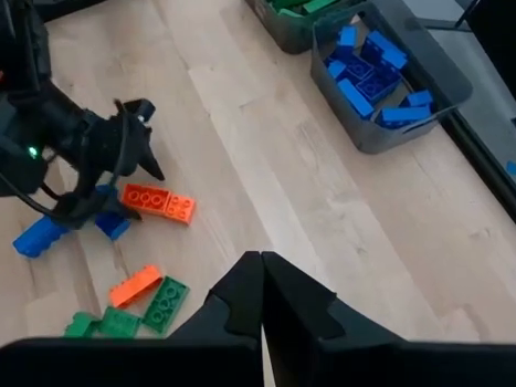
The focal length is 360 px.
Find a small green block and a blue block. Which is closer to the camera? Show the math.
Small green block: pixel (84, 322), depth ≈ 42.0 cm
Blue block: pixel (44, 232), depth ≈ 46.2 cm
Comparison: 42.0 < 46.2
Closer: small green block
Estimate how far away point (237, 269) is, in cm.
8.8
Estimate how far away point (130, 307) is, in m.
0.446
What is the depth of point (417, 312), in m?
0.432
